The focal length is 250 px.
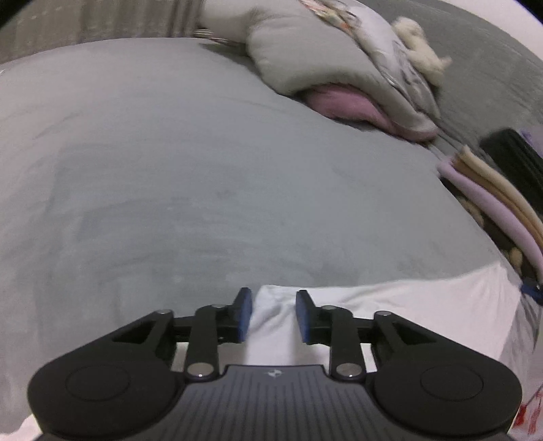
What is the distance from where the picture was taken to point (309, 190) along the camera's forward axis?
298mm

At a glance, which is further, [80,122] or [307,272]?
[80,122]

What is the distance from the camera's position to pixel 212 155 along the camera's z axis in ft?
0.941

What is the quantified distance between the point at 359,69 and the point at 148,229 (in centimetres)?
55.1

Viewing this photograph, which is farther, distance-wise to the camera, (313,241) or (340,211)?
(340,211)

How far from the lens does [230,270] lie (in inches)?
7.65

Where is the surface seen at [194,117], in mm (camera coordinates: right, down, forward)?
(-121, -183, 343)

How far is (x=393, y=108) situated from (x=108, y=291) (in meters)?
0.702

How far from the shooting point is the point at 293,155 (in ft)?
1.135

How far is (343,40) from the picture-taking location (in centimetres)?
47.7

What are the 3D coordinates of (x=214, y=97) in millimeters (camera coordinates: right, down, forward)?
(-112, -262, 416)

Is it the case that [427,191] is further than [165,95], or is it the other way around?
[427,191]

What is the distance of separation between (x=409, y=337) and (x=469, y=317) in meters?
0.251

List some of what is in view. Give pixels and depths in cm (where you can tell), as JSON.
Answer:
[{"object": "bed", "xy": [190, 163], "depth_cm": 26.6}, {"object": "grey quilt", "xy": [305, 57], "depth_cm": 47.6}, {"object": "white garment", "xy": [407, 312]}]

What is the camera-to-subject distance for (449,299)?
243 millimetres

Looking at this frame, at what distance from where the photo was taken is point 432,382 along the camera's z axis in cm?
4.8

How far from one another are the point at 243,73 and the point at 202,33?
157.6 cm

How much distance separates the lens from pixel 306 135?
41.1 cm
